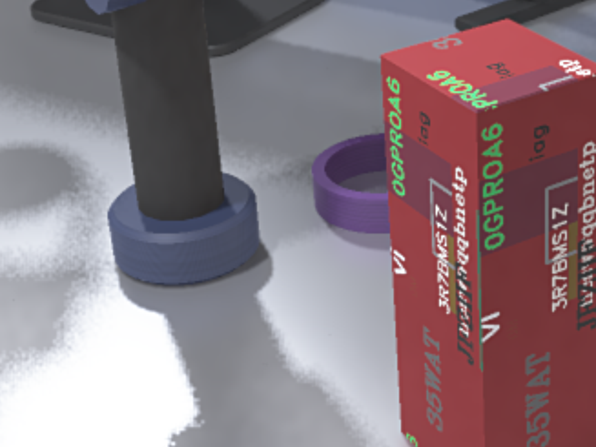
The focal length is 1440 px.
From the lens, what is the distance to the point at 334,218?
2.968 feet

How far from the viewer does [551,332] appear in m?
0.636

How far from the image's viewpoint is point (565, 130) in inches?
23.27

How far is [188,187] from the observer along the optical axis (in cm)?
84.8

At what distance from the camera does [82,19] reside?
122.8 cm

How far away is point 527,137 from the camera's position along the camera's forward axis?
0.582 meters

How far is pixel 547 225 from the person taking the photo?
1.995 feet

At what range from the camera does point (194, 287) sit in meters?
0.858
